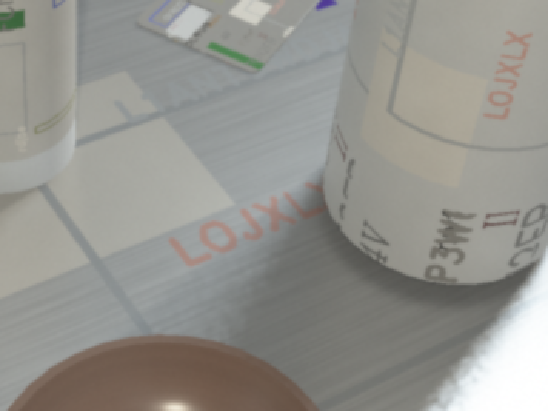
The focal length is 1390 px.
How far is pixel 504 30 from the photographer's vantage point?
37.9 cm

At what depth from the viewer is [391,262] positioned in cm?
45.6

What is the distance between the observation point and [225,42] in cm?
53.7

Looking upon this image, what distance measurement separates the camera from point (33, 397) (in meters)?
0.389
